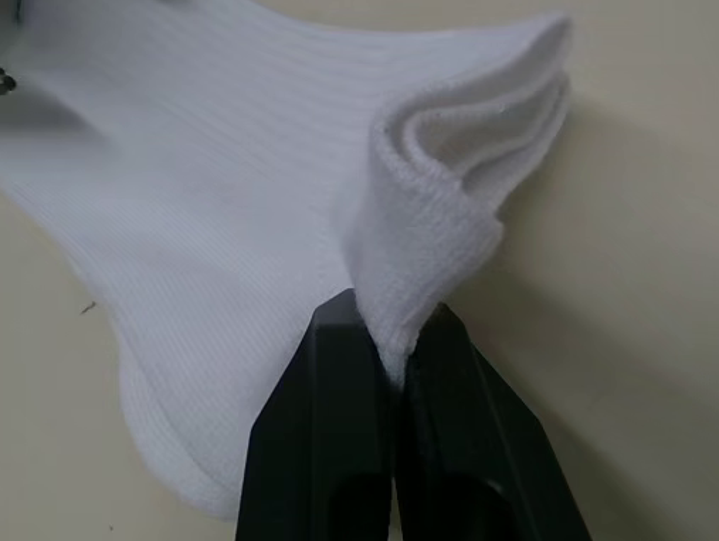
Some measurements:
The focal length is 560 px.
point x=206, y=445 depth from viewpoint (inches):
3.9
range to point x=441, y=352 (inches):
2.7
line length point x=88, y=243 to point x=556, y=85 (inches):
4.3
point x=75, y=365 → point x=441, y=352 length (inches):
3.5
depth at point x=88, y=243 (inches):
5.1
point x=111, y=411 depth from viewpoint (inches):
4.4
